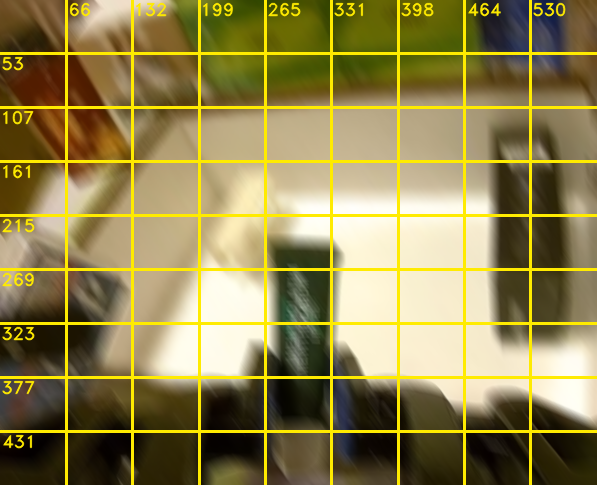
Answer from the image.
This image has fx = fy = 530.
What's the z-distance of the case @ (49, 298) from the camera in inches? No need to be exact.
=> 8 inches
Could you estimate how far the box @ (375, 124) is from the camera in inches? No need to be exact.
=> 16 inches
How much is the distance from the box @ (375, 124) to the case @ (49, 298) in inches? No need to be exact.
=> 11 inches
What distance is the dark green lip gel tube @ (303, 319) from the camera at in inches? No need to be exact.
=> 5 inches
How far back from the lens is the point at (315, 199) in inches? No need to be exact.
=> 19 inches
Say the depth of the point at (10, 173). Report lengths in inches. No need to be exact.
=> 49 inches
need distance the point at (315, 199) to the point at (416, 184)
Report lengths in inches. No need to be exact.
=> 4 inches
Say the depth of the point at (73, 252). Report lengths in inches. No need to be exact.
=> 8 inches
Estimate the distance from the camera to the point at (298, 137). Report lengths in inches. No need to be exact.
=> 17 inches
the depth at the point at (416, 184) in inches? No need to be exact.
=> 17 inches
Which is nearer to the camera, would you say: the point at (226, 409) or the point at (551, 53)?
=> the point at (226, 409)
